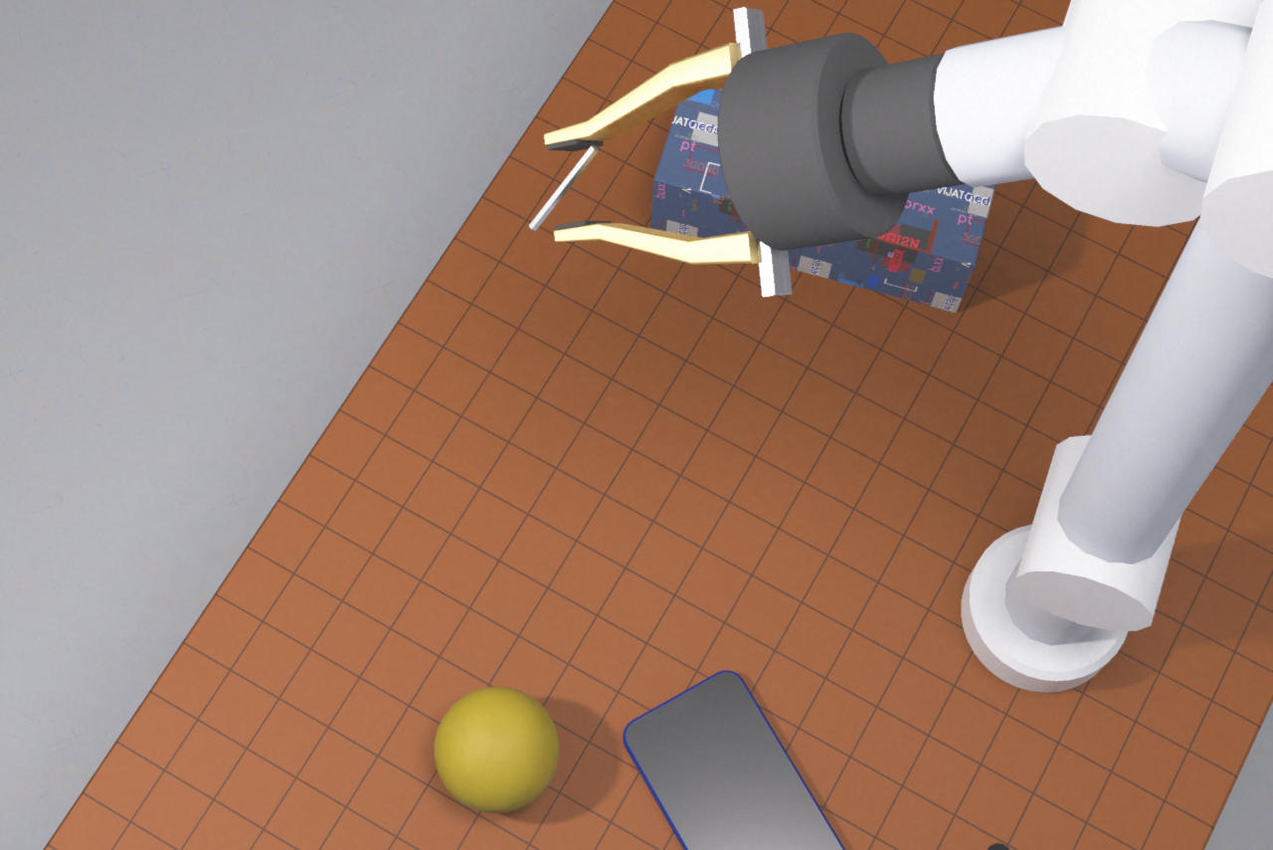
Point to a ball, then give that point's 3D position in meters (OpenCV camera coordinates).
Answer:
(496, 749), at (-0.072, 0.168, 1.033)

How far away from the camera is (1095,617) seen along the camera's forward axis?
0.992 metres

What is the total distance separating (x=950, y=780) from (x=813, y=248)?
316 millimetres

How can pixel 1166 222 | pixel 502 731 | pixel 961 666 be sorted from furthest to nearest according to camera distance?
pixel 961 666 > pixel 502 731 > pixel 1166 222

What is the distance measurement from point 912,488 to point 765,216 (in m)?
0.424

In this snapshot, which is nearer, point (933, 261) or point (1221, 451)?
point (1221, 451)

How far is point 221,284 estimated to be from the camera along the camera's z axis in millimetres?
1864

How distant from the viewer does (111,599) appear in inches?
69.05

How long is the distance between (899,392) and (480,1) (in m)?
0.945

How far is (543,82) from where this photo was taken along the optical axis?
6.388 feet

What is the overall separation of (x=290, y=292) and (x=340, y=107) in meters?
0.199

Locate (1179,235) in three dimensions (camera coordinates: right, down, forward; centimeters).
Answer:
(33.1, -11.6, 122.1)

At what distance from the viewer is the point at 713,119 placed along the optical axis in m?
1.166

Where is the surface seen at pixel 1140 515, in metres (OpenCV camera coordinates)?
(0.223, 0.040, 0.886)

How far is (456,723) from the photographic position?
1045mm

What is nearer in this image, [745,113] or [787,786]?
[745,113]

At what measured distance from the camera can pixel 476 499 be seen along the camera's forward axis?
45.33 inches

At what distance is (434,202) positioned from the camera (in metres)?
1.898
